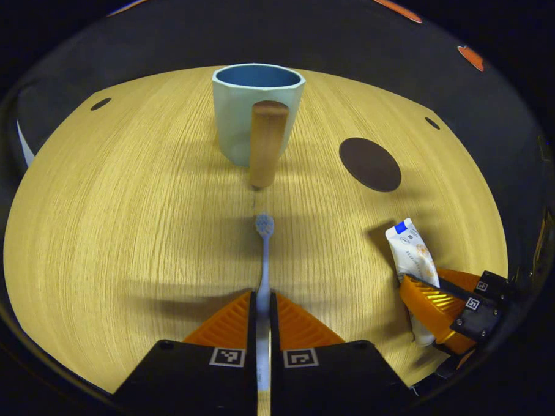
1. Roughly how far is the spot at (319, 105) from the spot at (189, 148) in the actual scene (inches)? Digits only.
9.5
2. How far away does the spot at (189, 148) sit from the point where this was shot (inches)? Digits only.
8.7
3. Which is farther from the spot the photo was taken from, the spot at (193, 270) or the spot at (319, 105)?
spot at (319, 105)
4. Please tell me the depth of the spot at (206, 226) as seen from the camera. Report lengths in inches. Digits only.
7.0
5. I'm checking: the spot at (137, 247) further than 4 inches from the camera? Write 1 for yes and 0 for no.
1
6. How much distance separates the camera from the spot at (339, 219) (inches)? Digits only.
7.9
